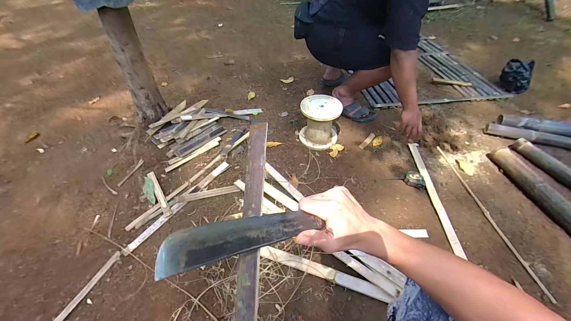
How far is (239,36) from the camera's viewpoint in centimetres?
263.3

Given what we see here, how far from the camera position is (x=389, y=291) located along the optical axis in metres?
0.74

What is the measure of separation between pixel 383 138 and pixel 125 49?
123.9cm

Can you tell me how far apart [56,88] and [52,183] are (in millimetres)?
1211

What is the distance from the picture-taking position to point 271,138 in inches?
51.24

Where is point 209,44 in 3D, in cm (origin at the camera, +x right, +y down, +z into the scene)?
(-75.3, -115.5, 244.3)

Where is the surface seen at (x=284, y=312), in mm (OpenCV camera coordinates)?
(-4, 457, 738)

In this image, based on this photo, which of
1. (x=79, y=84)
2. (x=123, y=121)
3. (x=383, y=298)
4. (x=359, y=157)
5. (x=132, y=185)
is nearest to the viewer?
(x=383, y=298)

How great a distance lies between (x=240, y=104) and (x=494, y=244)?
4.469ft

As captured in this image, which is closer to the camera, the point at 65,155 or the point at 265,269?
the point at 265,269

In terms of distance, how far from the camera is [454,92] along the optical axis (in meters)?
1.68

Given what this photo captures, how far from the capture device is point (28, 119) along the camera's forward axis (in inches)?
58.57

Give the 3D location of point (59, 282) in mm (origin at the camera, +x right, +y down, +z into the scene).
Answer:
(-748, 405, 813)

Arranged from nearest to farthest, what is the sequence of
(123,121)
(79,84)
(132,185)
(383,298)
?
(383,298), (132,185), (123,121), (79,84)

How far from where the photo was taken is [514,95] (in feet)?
6.00

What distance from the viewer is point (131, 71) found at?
985 mm

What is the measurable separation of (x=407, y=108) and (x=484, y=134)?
25.15 inches

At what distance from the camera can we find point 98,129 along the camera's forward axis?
1340mm

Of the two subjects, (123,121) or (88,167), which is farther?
(123,121)

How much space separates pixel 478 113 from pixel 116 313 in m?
2.04

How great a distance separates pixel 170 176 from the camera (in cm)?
105.7

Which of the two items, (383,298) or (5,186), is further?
(5,186)

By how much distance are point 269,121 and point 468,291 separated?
1.21 metres
